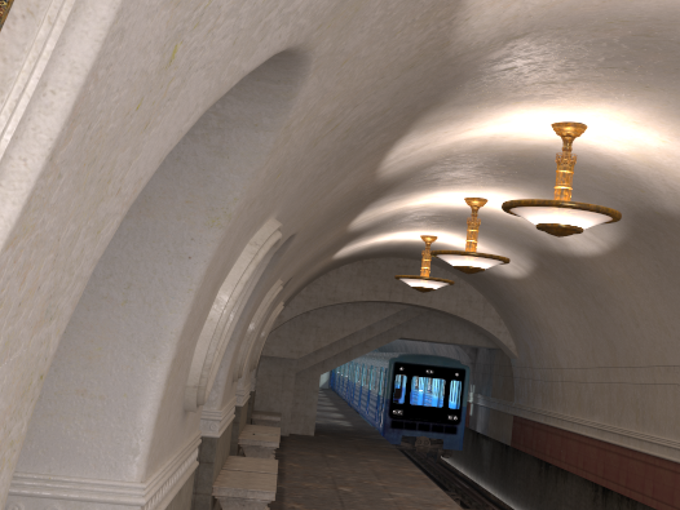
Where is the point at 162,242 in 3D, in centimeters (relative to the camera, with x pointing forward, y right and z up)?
(495, -75, 6)

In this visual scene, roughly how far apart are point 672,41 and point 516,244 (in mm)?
10375

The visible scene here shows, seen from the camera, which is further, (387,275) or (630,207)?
(387,275)

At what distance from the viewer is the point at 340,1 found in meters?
3.53

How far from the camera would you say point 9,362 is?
6.93ft

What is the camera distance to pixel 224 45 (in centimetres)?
262

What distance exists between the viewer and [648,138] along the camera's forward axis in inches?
374

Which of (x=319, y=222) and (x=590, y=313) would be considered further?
(x=590, y=313)

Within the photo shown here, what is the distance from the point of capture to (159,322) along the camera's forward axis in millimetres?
5099

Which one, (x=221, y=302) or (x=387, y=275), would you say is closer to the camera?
(x=221, y=302)

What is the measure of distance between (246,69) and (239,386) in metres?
14.3

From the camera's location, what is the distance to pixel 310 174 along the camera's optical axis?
689cm

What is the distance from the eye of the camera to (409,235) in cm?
1921

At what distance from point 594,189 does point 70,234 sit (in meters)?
10.3

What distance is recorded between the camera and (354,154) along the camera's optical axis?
7813 millimetres

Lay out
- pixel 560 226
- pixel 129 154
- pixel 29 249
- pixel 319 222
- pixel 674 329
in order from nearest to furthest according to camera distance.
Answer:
pixel 29 249 < pixel 129 154 < pixel 560 226 < pixel 319 222 < pixel 674 329

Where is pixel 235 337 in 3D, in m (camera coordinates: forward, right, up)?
(11.08, -0.99, -0.79)

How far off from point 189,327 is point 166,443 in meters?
0.82

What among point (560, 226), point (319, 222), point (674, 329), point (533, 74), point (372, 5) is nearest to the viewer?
point (372, 5)

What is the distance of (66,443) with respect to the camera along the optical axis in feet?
16.8

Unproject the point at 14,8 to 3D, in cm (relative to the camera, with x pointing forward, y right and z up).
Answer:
(130, -36, 27)

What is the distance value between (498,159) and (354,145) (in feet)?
14.3

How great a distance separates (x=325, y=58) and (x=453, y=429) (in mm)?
26421
